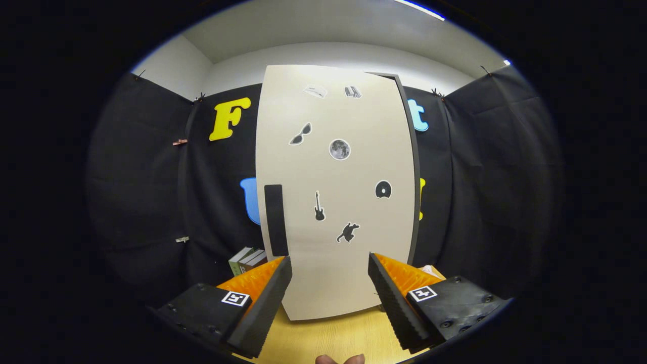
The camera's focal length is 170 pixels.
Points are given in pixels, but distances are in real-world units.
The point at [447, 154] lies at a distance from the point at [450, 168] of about 10.9 cm.
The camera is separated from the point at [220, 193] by 97.1 cm.
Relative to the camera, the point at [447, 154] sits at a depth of 92.8 cm.
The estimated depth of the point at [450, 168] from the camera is 92.2 cm.
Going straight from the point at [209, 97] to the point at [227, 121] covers 51.3 cm.
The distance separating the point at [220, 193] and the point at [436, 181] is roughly 146.8 cm.
